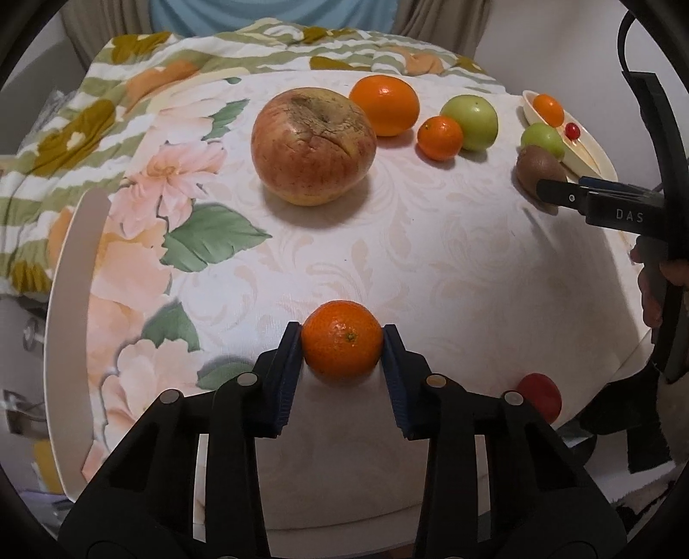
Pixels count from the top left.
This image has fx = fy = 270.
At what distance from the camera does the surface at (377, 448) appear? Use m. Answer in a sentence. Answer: Along the camera's viewing axis, the surface at (377, 448) is 0.104 meters out.
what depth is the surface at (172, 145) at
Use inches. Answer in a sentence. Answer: From the lens, the surface at (172, 145) is about 7.0 inches away.
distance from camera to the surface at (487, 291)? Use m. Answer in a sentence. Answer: The surface at (487, 291) is at a depth of 0.148 meters.
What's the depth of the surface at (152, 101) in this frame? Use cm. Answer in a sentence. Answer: The surface at (152, 101) is at a depth of 45.2 centimeters.
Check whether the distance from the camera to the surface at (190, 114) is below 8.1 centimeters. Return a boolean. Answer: False
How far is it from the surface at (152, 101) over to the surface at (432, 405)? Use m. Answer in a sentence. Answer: The real-world distance between the surface at (152, 101) and the surface at (432, 405) is approximately 0.792 meters.
